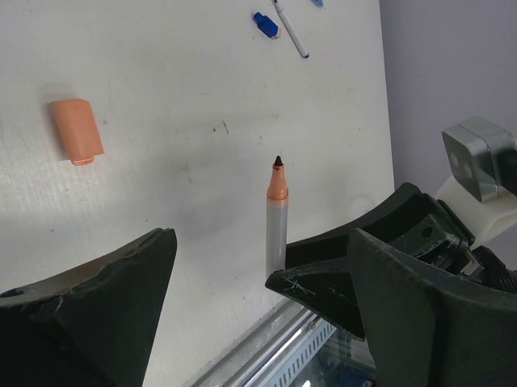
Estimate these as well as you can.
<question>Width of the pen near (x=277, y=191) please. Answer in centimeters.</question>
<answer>~1.3 cm</answer>
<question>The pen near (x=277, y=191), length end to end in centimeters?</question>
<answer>~8.1 cm</answer>
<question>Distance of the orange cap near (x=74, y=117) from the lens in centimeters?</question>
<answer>~21.1 cm</answer>
